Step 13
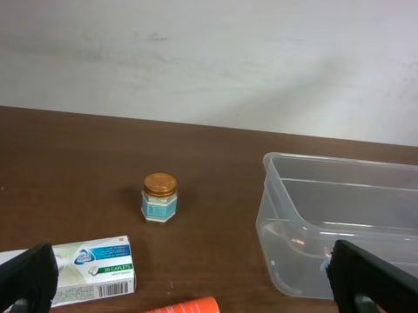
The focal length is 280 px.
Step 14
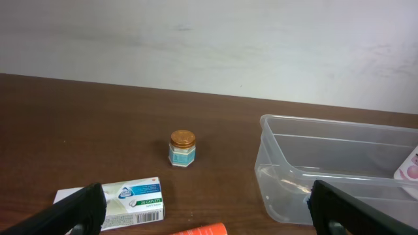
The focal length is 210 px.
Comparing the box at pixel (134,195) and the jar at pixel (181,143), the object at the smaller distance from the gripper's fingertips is the box.
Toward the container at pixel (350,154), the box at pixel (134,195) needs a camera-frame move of 13.4 in right, 1.3 in up and 4.3 in forward.
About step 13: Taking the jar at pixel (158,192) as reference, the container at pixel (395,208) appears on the right side in the photo.
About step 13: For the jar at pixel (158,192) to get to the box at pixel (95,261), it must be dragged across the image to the left.
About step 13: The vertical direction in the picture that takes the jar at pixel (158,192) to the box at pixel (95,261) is down.
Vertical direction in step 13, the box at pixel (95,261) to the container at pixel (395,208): up.
